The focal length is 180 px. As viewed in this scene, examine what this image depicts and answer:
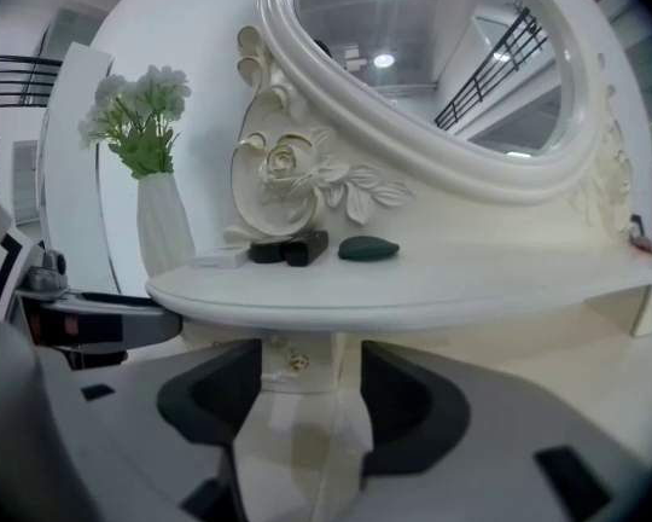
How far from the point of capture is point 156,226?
0.161m

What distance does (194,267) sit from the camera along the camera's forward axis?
0.524ft

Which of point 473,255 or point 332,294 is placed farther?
point 473,255

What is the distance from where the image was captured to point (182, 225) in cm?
19.0

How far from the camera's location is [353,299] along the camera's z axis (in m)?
0.092

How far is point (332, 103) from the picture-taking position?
14.5cm

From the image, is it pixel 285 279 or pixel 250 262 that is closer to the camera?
pixel 285 279

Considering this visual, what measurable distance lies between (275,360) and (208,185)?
0.308 m

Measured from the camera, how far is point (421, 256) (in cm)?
15.1

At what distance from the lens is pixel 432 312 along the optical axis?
7.8 cm

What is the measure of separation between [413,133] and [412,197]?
2.43 inches

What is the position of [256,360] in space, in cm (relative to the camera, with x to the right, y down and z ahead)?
(-3.6, 5.3, 8.7)

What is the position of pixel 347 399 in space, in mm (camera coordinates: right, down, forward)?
(17, 104, 121)

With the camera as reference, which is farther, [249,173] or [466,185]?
[249,173]

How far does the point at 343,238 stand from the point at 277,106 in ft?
0.569

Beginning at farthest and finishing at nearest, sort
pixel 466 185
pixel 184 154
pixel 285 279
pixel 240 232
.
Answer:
pixel 184 154, pixel 240 232, pixel 466 185, pixel 285 279

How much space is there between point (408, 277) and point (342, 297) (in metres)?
0.050

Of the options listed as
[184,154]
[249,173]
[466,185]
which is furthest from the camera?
[184,154]

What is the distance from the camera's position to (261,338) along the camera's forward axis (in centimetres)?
9.9

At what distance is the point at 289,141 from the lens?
0.544ft

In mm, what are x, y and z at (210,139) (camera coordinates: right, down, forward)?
(-195, -207, 238)

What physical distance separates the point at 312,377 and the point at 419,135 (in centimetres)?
21.5

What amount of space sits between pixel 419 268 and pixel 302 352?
0.098m
